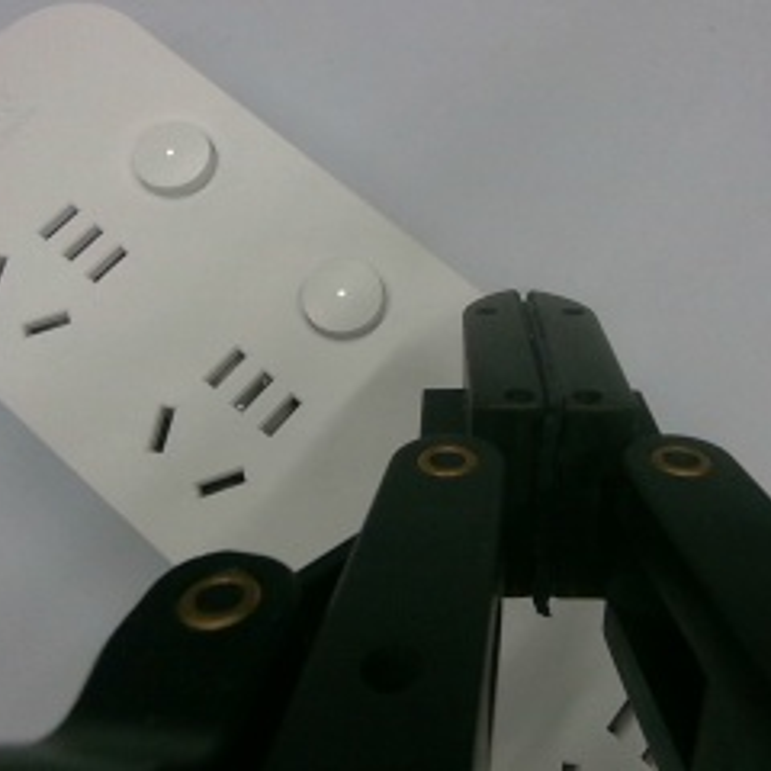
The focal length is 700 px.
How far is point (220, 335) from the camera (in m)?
0.12
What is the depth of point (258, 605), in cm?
6.0
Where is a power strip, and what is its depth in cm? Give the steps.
Location: (117, 303)
Edge pixels: (33, 430), (267, 132)
Apparent span = √((267 − 33)² + (430 − 132)²) = 379 px
Real span ≈ 6.7 cm
Depth = focal length × real span ÷ apparent span = 700 × 6.7 ÷ 379 = 12.4 cm
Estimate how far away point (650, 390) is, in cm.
15.2
